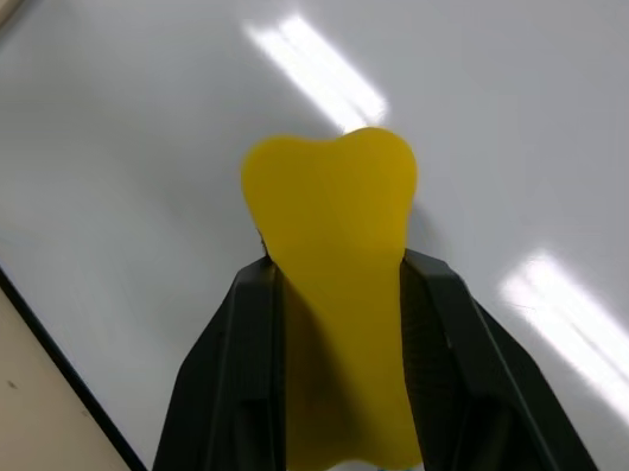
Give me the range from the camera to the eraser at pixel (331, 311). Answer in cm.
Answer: approximately 9.1 centimeters
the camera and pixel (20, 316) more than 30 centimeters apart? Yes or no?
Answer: no
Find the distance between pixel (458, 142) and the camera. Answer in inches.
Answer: approximately 5.2 inches
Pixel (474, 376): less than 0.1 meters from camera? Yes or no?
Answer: yes
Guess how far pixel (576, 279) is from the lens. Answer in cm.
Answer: approximately 12.6 centimeters
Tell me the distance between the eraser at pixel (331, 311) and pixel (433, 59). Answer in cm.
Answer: approximately 8.5 centimeters
